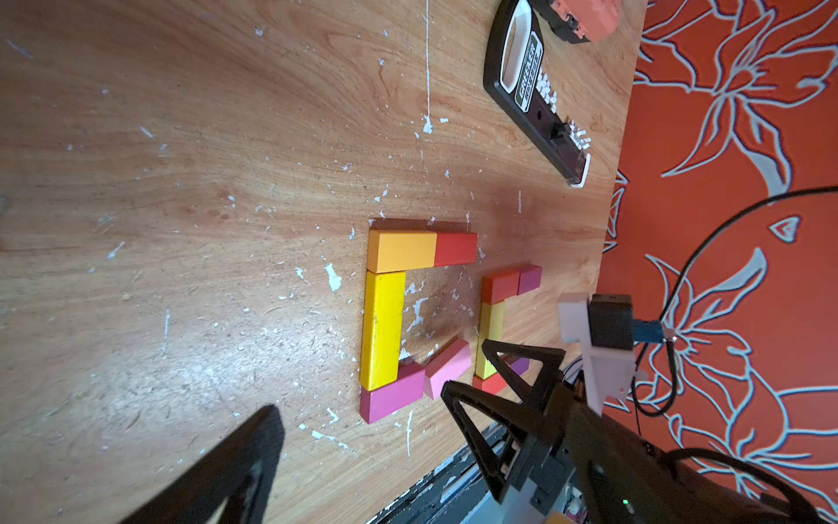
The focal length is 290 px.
How distant is the yellow block @ 385,286 from the gripper fingertips?
140 millimetres
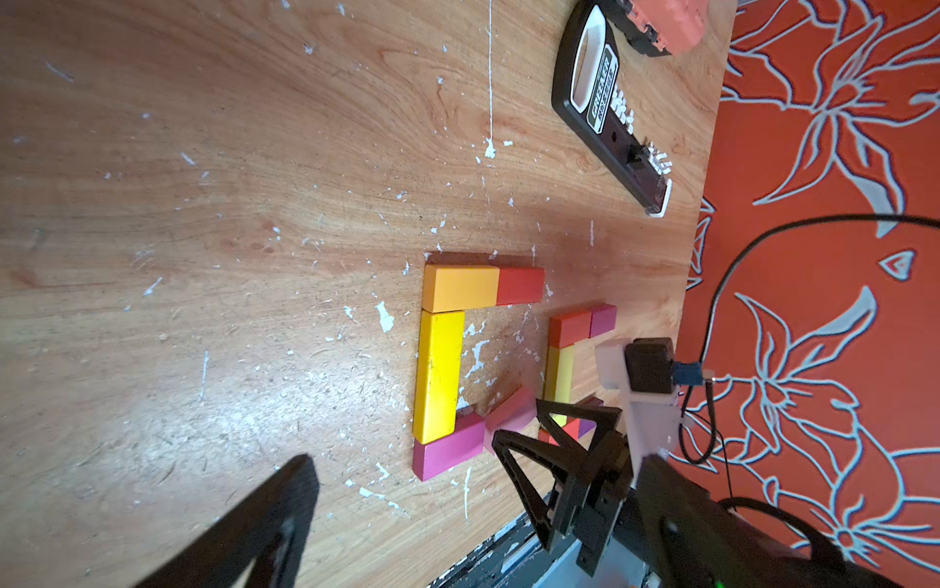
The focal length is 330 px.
How distant is the pink block @ 435,456 from the gripper fingertips?
169 millimetres
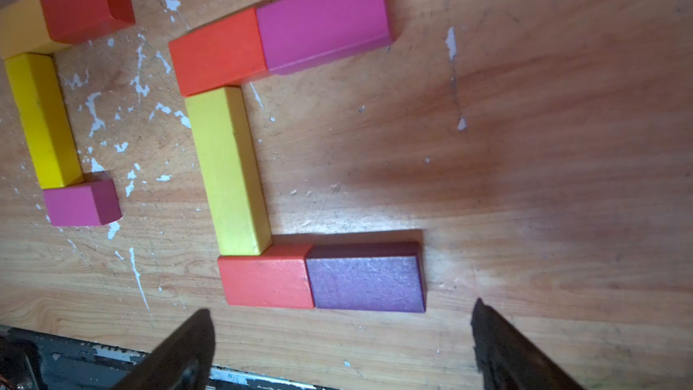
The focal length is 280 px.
How distant is the red block @ 88,8 from the gripper fingertips?
221 millimetres
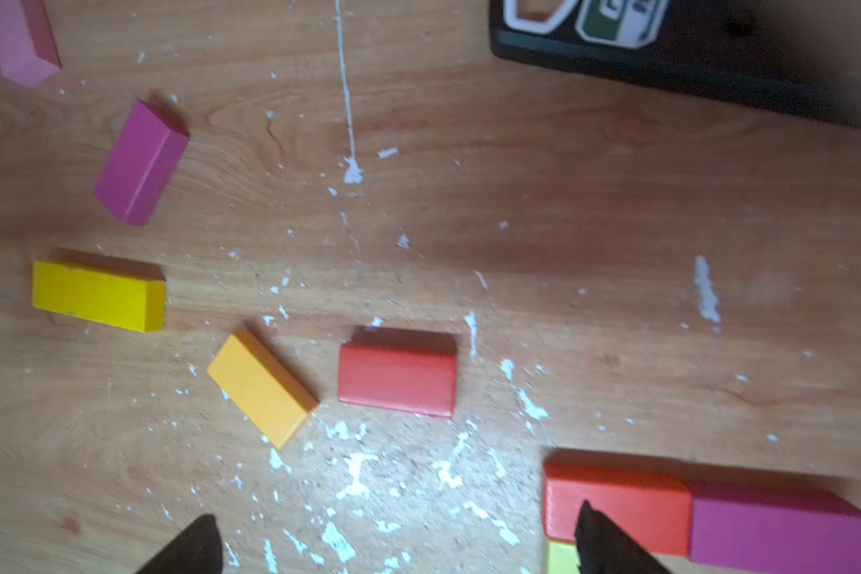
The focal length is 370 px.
How distant is the long yellow block @ 93,294 from the gripper fingertips?
244 millimetres
